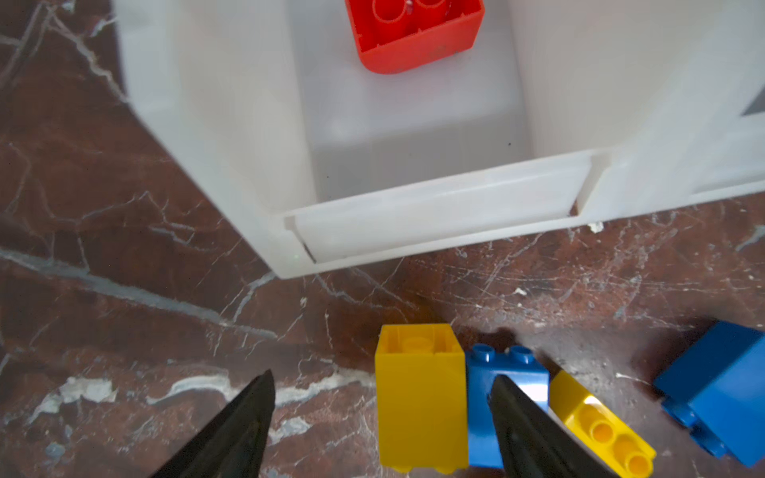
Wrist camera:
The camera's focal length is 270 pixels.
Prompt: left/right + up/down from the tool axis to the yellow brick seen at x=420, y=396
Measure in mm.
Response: right 14, down 2

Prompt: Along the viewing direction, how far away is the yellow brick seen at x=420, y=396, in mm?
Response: 96

